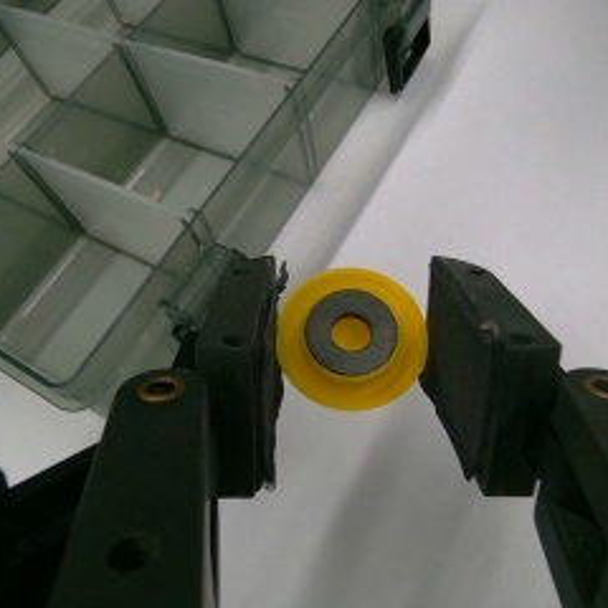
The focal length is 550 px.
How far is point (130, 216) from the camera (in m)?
0.150
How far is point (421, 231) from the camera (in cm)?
16.9
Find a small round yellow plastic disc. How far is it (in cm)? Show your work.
Location: (350, 393)
Opposite edges: (352, 269), (352, 409)
Size in the image = 409 − 269 = 140 px
True size ≈ 2.4 cm
Depth = focal length × true size ÷ size in the image = 550 × 2.4 ÷ 140 = 9.4 cm
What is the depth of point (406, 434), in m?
0.140
